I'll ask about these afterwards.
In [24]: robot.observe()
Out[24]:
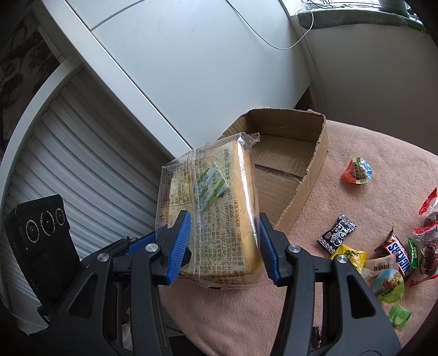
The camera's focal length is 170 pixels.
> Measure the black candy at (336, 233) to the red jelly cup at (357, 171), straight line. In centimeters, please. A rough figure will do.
about 9 cm
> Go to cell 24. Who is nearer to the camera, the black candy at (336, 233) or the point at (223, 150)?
the point at (223, 150)
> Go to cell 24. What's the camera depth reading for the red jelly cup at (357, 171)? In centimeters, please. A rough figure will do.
about 17 cm
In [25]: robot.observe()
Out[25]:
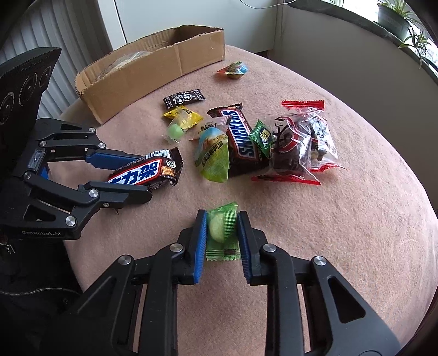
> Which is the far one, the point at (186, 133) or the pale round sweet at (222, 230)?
the point at (186, 133)
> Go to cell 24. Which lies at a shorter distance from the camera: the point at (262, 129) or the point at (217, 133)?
the point at (262, 129)
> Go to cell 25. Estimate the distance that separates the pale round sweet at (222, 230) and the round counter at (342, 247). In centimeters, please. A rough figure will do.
about 11 cm
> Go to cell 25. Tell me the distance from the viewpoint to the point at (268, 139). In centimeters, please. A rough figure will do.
about 15 cm
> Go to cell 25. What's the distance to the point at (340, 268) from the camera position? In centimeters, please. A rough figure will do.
about 10 cm
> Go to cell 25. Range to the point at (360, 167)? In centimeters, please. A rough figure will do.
about 14 cm
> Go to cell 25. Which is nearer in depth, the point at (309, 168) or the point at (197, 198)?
the point at (309, 168)
